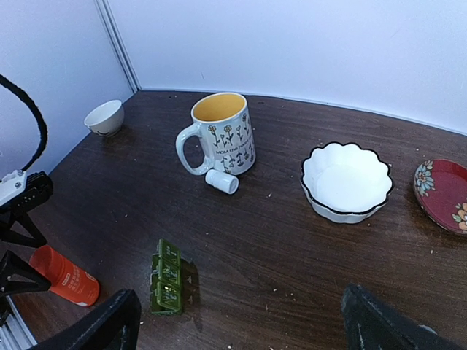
Would a person facing the camera need to reach to their left to get the red patterned plate near <440, 180>? Format: JSON
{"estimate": "yes"}
If every pixel's x were replaced by width minus x, which side would the white scalloped bowl near <347, 184> land on, right or left? Format: JSON
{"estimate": "left"}
